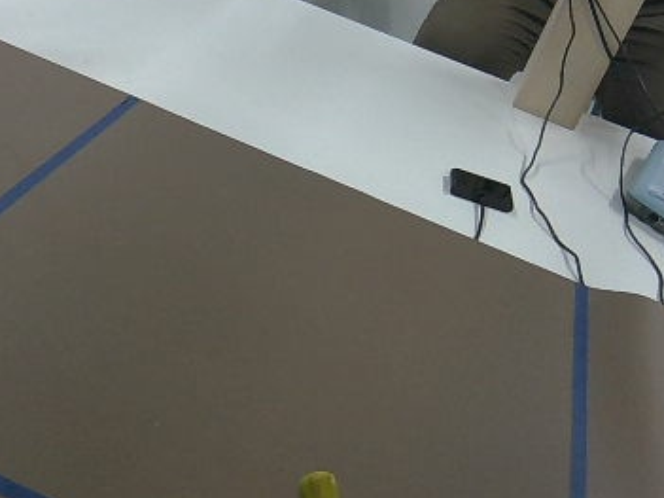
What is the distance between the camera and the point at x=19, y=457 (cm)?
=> 42 cm or so.
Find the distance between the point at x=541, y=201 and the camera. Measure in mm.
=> Its depth is about 1077 mm.
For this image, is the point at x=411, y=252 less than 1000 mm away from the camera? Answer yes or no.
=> yes
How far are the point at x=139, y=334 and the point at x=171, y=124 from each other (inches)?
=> approx 10 in
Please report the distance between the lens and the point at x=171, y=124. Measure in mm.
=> Depth: 728 mm.
